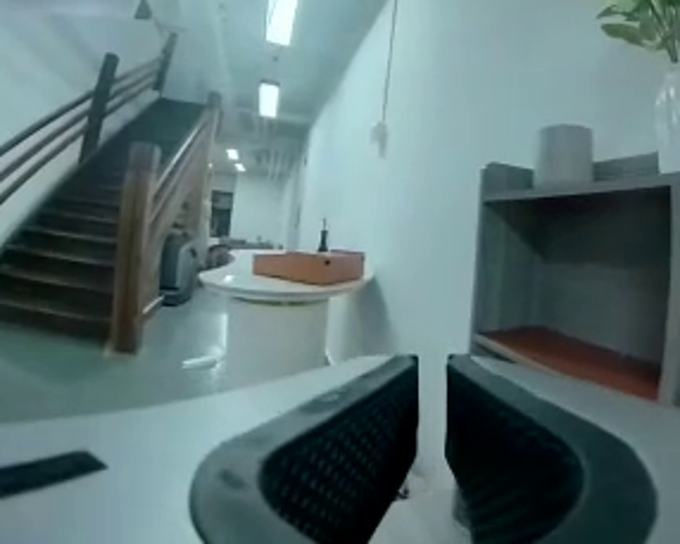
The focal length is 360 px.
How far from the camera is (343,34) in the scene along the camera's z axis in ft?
8.844

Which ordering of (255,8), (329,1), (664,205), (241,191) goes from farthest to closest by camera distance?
(241,191)
(255,8)
(329,1)
(664,205)

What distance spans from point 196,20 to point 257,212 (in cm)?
224.0

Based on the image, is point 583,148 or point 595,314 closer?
point 583,148

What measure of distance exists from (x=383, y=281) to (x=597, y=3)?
115.1 centimetres

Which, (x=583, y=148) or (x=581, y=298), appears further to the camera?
(x=581, y=298)

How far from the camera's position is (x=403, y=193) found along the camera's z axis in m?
1.231

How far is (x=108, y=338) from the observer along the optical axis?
2.454m

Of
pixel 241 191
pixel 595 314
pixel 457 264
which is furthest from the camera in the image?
pixel 241 191

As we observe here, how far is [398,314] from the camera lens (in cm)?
124.1

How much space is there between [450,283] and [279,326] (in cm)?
46.7

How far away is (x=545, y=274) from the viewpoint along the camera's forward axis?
0.529m

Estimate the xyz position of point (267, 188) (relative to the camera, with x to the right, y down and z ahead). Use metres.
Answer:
(-0.881, -0.959, 4.268)

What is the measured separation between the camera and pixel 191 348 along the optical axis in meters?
2.722

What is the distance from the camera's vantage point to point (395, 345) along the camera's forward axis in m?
1.257

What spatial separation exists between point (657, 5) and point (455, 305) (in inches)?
29.29

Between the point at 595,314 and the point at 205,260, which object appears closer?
the point at 595,314

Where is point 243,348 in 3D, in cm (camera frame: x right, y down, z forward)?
(-26.9, 21.5, 104.8)

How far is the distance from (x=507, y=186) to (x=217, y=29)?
326.1 cm

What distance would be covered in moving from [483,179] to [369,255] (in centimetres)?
109.6

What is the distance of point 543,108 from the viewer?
52.9 centimetres

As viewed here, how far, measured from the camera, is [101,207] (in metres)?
3.315

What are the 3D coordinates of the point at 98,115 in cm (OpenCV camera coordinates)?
(-284.2, -159.7, 364.9)
